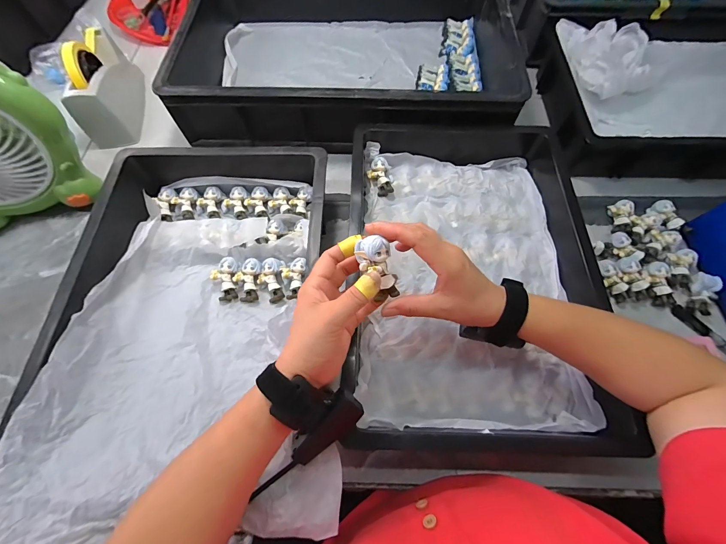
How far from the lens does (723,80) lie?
551mm

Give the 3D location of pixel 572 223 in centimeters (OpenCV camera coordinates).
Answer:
(27.2, -6.3, 40.7)

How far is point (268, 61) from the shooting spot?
0.670 m

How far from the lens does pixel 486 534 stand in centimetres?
23.3

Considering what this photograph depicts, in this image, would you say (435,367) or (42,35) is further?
(42,35)

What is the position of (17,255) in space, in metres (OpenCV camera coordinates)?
(-0.560, -0.027, 0.507)

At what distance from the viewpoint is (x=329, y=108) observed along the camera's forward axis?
0.493m

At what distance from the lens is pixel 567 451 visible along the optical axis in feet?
1.096

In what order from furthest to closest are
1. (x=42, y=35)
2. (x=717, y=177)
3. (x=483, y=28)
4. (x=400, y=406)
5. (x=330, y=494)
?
1. (x=42, y=35)
2. (x=483, y=28)
3. (x=717, y=177)
4. (x=400, y=406)
5. (x=330, y=494)

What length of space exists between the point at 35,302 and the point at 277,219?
390 mm

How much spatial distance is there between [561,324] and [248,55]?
2.524 feet

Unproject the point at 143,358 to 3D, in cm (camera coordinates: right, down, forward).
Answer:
(-27.9, 11.0, 39.6)

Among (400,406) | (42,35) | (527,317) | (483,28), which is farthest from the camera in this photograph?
(42,35)

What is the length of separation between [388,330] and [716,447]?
29.1cm

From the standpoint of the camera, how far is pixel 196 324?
42.5 centimetres

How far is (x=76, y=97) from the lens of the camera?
0.509 m

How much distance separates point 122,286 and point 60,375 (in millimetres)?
130

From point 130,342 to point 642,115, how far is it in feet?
2.924

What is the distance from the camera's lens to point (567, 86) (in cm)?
53.0

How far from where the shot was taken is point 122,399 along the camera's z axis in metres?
0.374

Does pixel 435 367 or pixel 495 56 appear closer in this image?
pixel 435 367

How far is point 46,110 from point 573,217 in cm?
71.2
